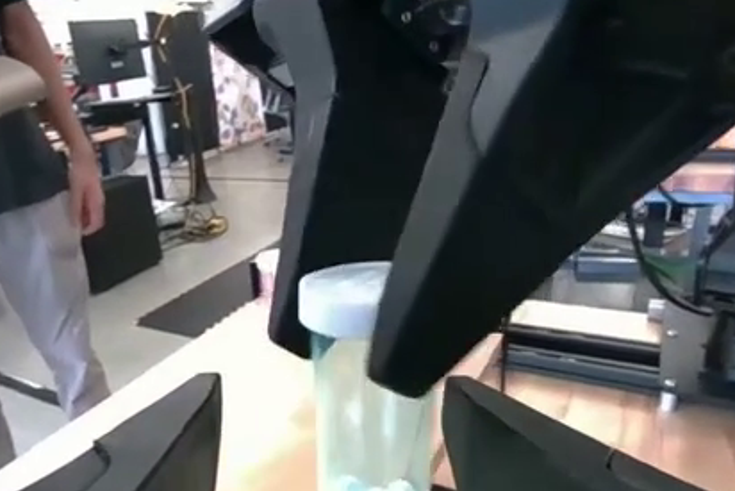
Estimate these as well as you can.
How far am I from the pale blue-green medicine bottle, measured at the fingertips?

1.0 cm

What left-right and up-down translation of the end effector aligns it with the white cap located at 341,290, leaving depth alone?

left by 0.0 cm, up by 1.9 cm

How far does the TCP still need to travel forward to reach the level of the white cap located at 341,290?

1.0 cm

